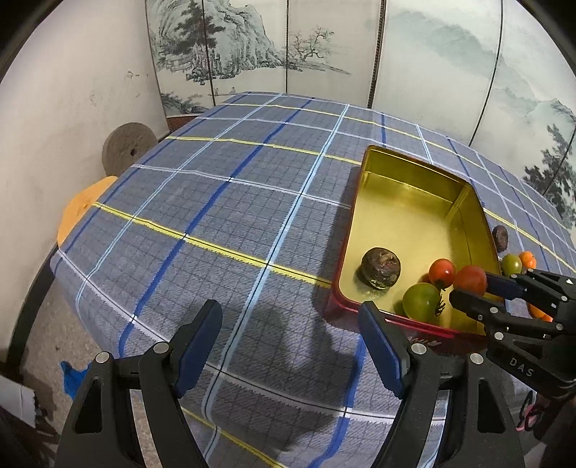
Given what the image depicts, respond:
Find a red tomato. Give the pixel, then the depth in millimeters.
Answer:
[441,271], 178 millimeters

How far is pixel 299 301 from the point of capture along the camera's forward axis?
0.624ft

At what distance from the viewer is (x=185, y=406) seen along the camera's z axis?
128mm

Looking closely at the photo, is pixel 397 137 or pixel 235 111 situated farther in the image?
pixel 235 111

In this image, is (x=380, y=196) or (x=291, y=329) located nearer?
(x=291, y=329)

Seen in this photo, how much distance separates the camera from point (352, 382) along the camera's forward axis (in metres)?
0.15

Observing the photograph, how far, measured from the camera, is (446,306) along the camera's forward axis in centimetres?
18.0

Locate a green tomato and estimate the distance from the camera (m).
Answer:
(421, 301), 0.155 m

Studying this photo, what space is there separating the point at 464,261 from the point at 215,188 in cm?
34.2

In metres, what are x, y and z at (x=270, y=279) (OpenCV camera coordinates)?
(-0.017, 0.033, 0.203)

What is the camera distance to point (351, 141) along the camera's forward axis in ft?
1.23

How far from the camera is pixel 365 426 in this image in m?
0.12

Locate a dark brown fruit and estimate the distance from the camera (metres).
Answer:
[380,267], 0.181 metres

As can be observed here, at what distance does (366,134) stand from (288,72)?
84.2 cm

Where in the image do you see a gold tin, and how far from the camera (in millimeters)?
[410, 169], 269 millimeters

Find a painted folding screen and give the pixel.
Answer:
[324, 47]

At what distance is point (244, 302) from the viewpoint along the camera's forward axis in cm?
18.8

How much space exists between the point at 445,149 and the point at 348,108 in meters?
0.28

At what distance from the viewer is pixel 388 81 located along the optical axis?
641 millimetres

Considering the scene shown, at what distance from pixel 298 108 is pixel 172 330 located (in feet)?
1.78

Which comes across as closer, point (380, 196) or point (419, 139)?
point (380, 196)

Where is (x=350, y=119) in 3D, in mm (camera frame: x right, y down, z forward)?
(147, -294, 450)
